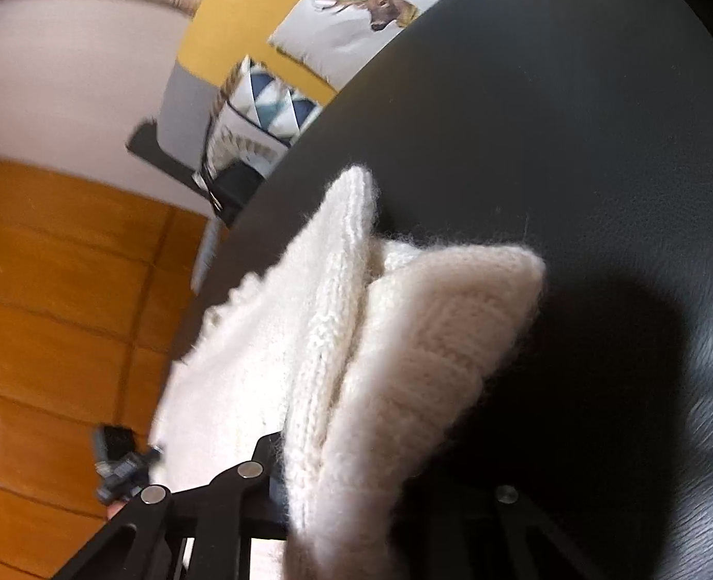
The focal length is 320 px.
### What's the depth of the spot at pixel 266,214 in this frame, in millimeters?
347 millimeters

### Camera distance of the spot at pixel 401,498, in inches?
2.9 inches

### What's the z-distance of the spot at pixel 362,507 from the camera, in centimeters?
6.9 centimeters

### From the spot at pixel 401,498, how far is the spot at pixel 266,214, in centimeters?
32.9 centimeters

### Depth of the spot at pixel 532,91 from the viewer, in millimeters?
103 millimeters

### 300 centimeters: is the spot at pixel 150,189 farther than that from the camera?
No

